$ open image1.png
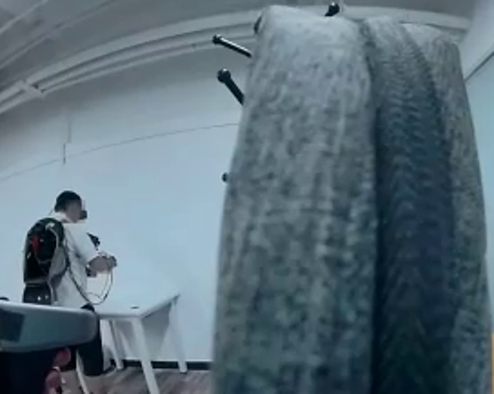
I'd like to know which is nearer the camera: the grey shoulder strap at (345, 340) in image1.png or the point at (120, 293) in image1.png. The grey shoulder strap at (345, 340) in image1.png
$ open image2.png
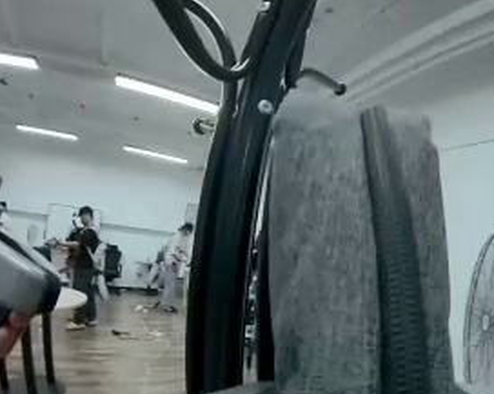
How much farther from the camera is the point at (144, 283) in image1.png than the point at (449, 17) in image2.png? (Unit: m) 1.25 m
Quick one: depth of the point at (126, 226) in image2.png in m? 5.74 m
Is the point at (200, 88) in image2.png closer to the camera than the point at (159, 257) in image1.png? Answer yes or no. No
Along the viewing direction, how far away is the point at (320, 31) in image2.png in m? 2.36 m
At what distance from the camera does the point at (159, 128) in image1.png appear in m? 2.60 m
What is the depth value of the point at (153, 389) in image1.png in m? 1.85 m
